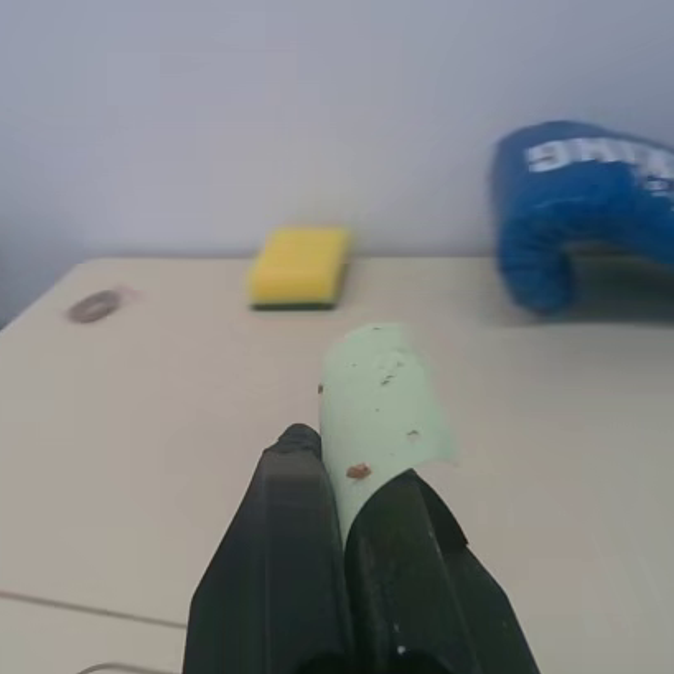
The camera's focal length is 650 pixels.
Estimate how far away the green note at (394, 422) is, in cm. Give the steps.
Physical size ≈ 1.5 cm
Edges: (322, 440), (441, 412)
Apparent size = √((441 − 322)² + (440 − 412)²) = 122 px
Distance = focal length × physical size ÷ apparent size = 650 × 1.5 ÷ 122 = 8.0 cm
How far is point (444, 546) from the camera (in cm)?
6.8
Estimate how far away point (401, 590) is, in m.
0.06
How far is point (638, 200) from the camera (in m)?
0.36
